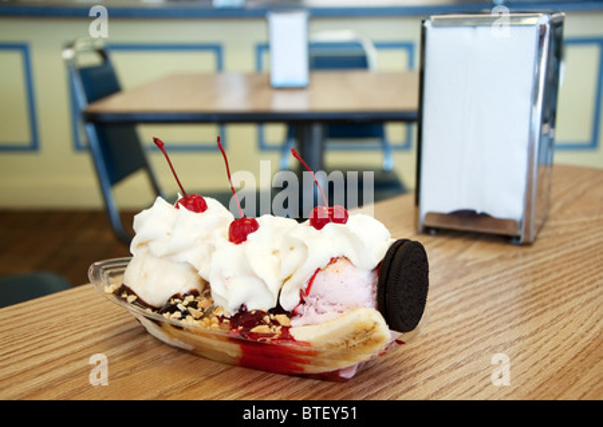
nearer item, the metal napkin holder at (533, 139) vs the banana slice at (345, 339) ... the banana slice
the napkin dispenser at (487, 121) range from camera ... 77.1 cm
camera-to-oreo cookie distance ... 56.0 cm
